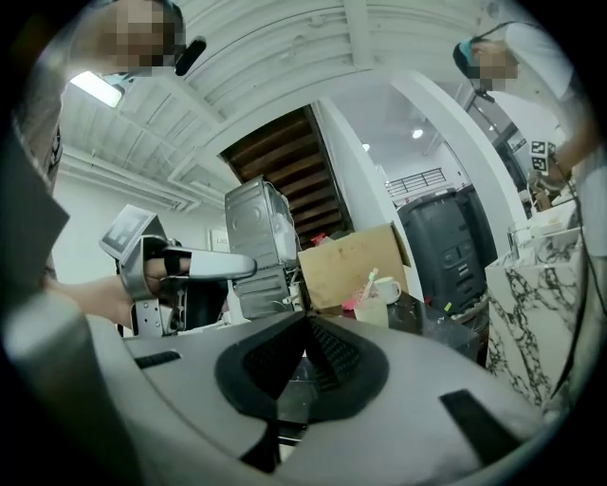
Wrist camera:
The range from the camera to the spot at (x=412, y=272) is 0.742 m.
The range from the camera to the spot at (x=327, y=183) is 2.060 m.
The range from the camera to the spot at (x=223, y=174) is 1.782 m.
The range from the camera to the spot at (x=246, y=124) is 1.193 m.
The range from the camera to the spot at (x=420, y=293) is 0.706 m.
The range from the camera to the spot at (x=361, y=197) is 1.249 m.
